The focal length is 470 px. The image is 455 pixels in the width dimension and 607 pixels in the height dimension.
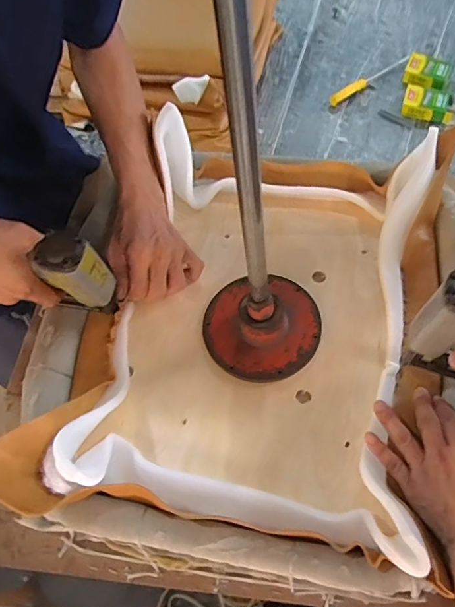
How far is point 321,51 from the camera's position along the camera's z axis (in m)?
1.36

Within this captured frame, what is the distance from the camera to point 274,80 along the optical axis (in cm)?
133.6

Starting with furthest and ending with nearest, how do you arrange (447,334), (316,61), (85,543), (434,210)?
(316,61)
(434,210)
(85,543)
(447,334)

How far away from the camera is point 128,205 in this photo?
0.61 metres

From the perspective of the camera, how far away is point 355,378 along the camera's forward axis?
541mm

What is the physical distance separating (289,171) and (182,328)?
0.909 ft

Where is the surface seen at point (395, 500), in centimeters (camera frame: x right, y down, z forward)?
(16.3, 19.3, 41.7)

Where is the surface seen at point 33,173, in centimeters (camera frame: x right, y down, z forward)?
(-24.3, -15.9, 65.6)

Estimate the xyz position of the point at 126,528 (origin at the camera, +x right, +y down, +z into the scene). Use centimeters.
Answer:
(-10.5, 23.7, 47.7)

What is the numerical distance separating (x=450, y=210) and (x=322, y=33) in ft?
3.22

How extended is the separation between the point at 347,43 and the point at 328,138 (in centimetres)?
35.3

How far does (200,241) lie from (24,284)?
0.778 feet

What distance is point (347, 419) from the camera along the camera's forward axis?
1.721ft

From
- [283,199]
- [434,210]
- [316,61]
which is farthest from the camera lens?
[316,61]

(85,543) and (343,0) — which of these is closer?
(85,543)

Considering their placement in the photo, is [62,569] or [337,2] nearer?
[62,569]

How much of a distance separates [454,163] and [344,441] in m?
0.88

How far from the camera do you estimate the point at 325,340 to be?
563 mm

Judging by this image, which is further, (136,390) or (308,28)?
(308,28)

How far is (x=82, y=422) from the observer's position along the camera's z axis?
19.22 inches

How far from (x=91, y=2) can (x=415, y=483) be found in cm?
63.4

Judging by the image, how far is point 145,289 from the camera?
0.59 metres

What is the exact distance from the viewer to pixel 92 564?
0.52m
